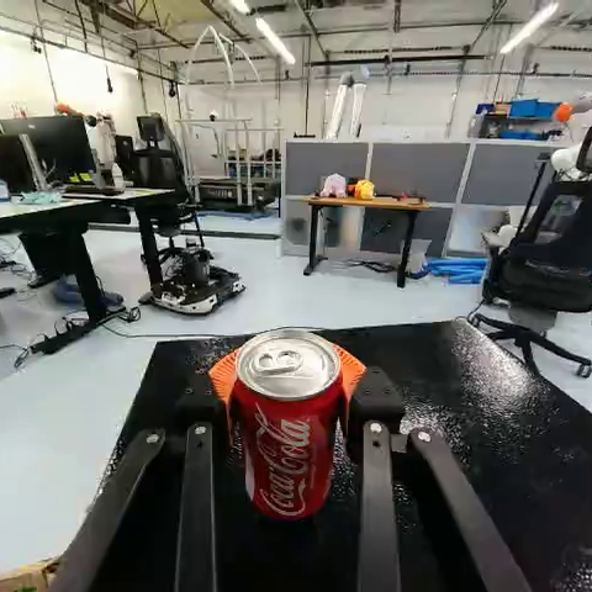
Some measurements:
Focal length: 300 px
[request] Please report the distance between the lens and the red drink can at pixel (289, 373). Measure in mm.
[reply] 153 millimeters
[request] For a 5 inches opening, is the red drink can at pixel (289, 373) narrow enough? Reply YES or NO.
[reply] YES
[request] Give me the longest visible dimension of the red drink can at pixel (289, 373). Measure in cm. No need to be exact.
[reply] 12 centimeters
